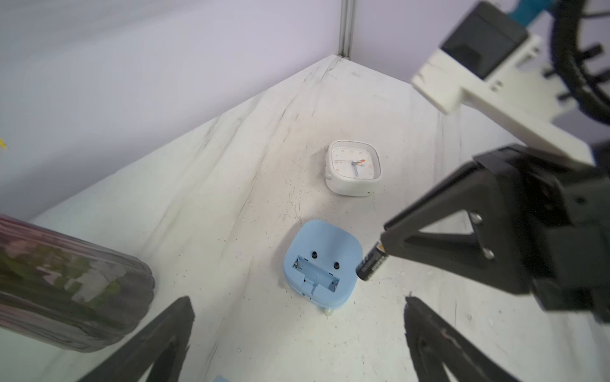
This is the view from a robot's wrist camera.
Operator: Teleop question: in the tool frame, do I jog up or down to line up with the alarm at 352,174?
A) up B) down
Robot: B
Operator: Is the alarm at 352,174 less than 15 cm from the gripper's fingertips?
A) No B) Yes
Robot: A
